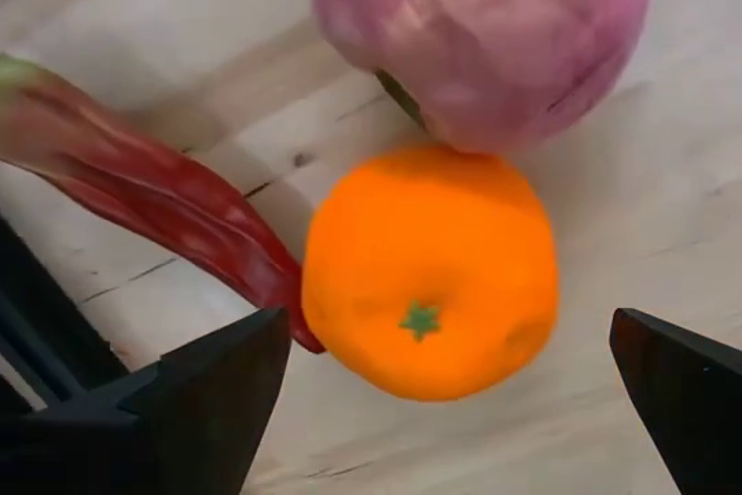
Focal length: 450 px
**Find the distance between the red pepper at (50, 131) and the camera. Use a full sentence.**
The distance between the lens and the red pepper is 0.123 meters.

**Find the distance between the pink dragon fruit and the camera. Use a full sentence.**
The distance between the lens and the pink dragon fruit is 0.102 meters.

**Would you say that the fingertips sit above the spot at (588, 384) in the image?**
Yes.

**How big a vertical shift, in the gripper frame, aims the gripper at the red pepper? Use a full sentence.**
Measured in the wrist cam image, the red pepper's vertical distance from the end effector's aim line is 0.045 meters up.

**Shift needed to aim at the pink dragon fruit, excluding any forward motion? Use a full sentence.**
The horizontal and vertical correction to target the pink dragon fruit is 0.007 meters right and 0.060 meters up.

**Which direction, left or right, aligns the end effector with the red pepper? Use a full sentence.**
Aligning the TCP with the red pepper requires a shift to the left.

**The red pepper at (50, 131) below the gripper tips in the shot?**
No.

